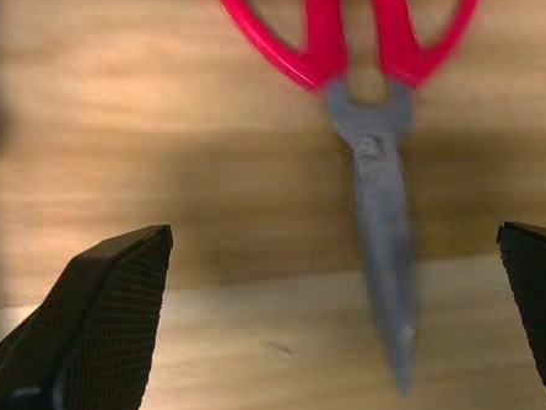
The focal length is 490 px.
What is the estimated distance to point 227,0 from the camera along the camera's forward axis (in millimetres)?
127

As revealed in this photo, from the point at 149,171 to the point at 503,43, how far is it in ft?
0.363

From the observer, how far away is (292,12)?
13.4 centimetres

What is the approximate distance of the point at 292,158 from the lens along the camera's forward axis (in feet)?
0.436

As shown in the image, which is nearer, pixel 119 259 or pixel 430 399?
pixel 119 259

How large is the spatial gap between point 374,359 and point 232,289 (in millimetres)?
43

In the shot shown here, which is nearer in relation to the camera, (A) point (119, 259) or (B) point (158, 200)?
(A) point (119, 259)

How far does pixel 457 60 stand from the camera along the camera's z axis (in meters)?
0.140

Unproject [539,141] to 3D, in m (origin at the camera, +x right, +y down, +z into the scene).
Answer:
(0.080, -0.019, 0.141)

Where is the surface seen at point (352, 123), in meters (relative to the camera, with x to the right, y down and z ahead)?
(0.022, -0.022, 0.130)

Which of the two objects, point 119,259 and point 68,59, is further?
point 68,59

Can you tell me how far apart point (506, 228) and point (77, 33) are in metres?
0.115

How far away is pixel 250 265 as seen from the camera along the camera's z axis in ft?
0.425

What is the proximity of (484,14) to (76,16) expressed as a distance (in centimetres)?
11.6

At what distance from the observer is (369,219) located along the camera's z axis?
12.8 centimetres

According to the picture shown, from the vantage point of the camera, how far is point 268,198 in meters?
0.131

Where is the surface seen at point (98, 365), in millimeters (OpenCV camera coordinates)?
(-24, 22, 67)

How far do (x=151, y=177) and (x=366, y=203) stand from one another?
0.186ft

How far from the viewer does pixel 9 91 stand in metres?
0.124

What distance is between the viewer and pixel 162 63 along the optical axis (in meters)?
0.130
